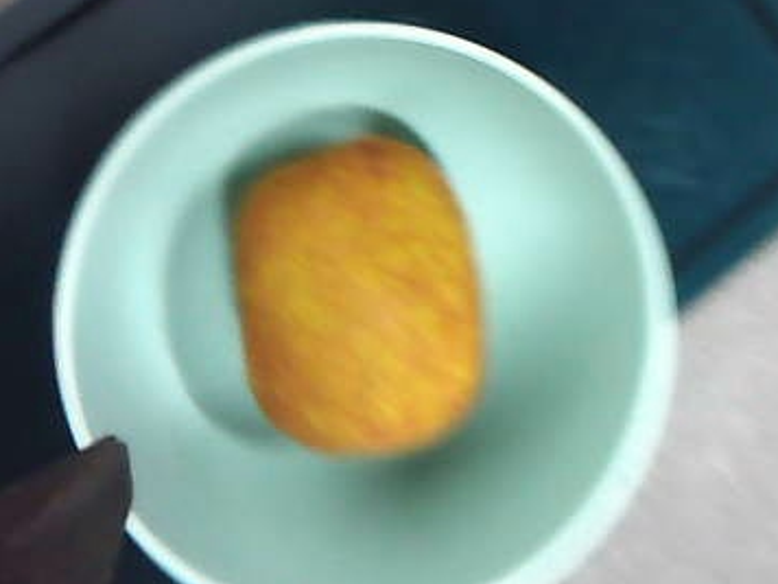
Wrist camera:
- the yellowish fruit grip opening (mm): 52
- lens-to-yellowish fruit distance (mm): 209
